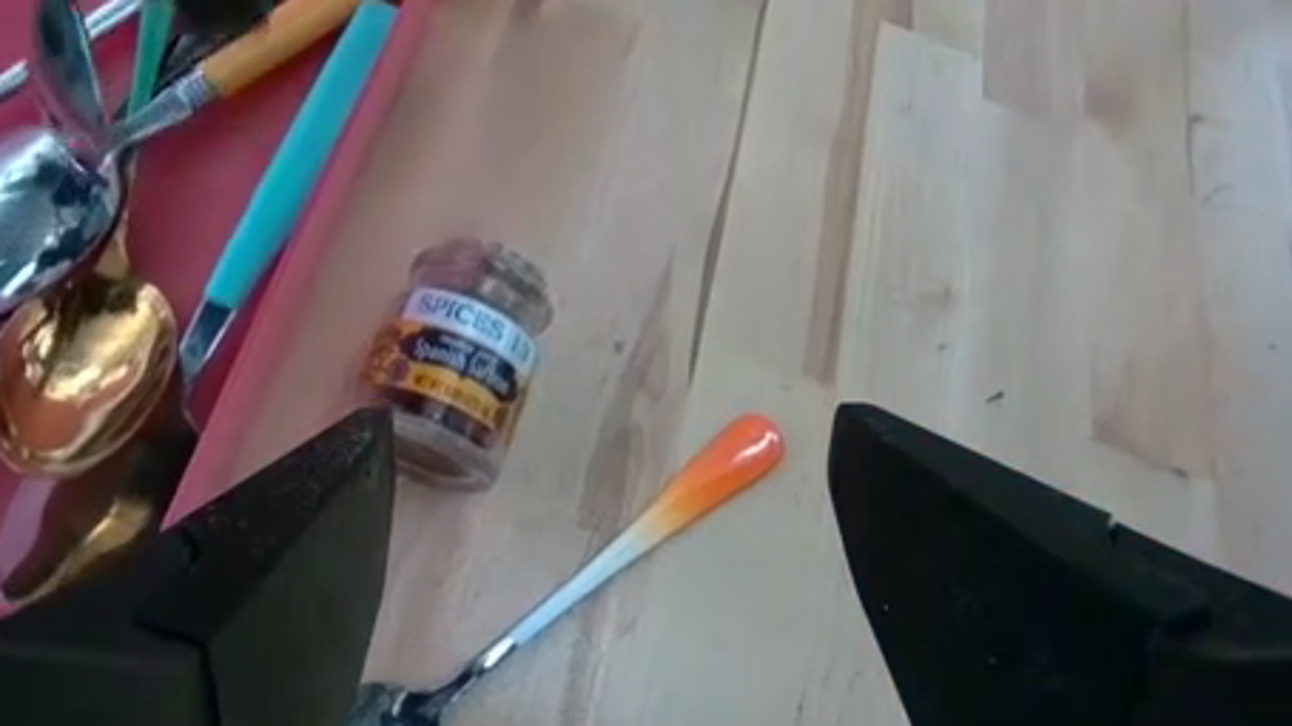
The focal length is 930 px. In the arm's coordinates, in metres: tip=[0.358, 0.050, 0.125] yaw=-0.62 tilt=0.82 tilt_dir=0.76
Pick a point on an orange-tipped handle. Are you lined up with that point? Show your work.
Orange-tipped handle: pixel (596, 565)
Where the gripper would land if lowered straight down: (466, 596)
Offset right in the image ≈ 0.033 m
Offset up in the image ≈ 0.009 m
Image right, in the arm's axes = (cos(yaw), sin(yaw)) = (cos(-0.62), sin(-0.62)) = (0.814, -0.581)
Image up, in the arm's axes = (-sin(yaw), cos(yaw)) = (0.581, 0.814)
Move = offset right × image right + offset up × image up = 0.033 × (0.814, -0.581) + 0.009 × (0.581, 0.814) = (0.032, -0.012) m
New position = tip + move = (0.358, 0.050) + (0.032, -0.012) = (0.390, 0.038) m
Distance to move = √(0.032² + (-0.012)²) = 0.034 m
Lined up (within 0.02 m)? 0.034 ≥ 0.02, so no
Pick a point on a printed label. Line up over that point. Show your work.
Printed label: pixel (459, 354)
Where the gripper would land if lowered straight down: (466, 596)
Offset right in the image ≈ -0.009 m
Offset up in the image ≈ 0.049 m
Image right, in the arm's axes = (cos(yaw), sin(yaw)) = (cos(-0.62), sin(-0.62)) = (0.814, -0.581)
Image up, in the arm's axes = (-sin(yaw), cos(yaw)) = (0.581, 0.814)
Move = offset right × image right + offset up × image up = -0.009 × (0.814, -0.581) + 0.049 × (0.581, 0.814) = (0.021, 0.045) m
New position = tip + move = (0.358, 0.050) + (0.021, 0.045) = (0.379, 0.095) m
Distance to move = √(0.021² + 0.045²) = 0.050 m
Lined up before the move (within 0.02 m)? 0.050 ≥ 0.02, so no
